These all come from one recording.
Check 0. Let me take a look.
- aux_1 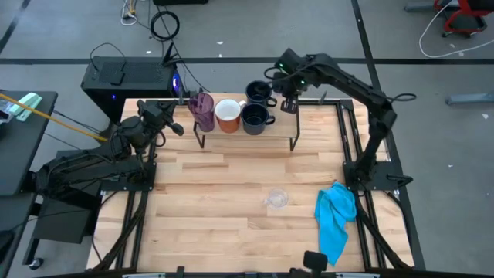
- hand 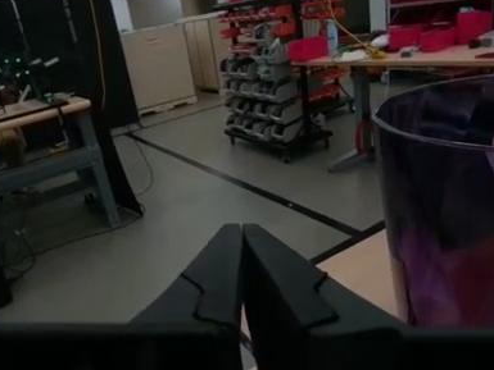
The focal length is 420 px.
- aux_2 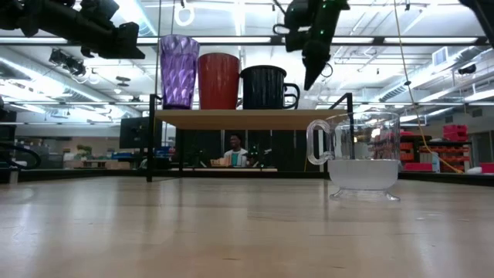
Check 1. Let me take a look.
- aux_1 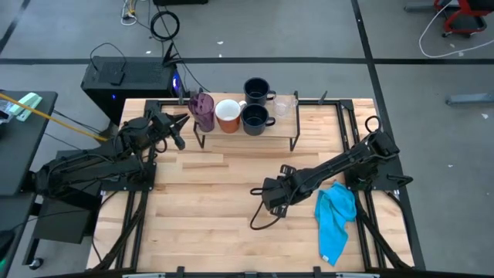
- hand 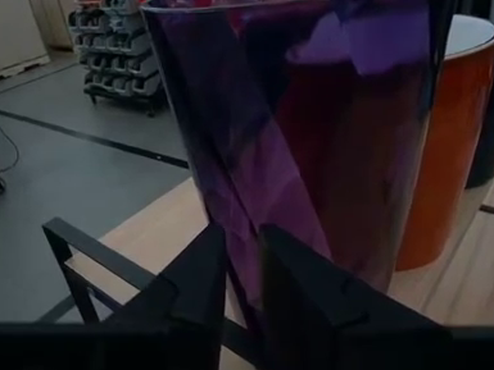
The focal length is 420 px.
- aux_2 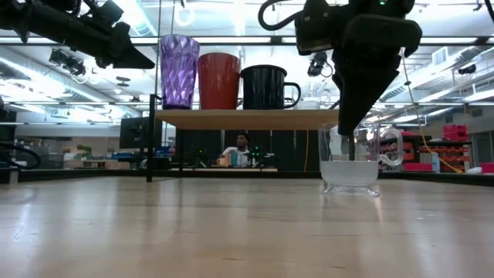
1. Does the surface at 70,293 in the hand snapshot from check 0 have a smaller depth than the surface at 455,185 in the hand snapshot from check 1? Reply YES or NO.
NO
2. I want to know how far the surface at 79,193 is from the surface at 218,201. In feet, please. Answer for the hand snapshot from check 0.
3.6
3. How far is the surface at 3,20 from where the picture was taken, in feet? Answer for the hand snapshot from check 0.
11.0
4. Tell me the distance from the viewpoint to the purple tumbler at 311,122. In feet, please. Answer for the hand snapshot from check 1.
0.4
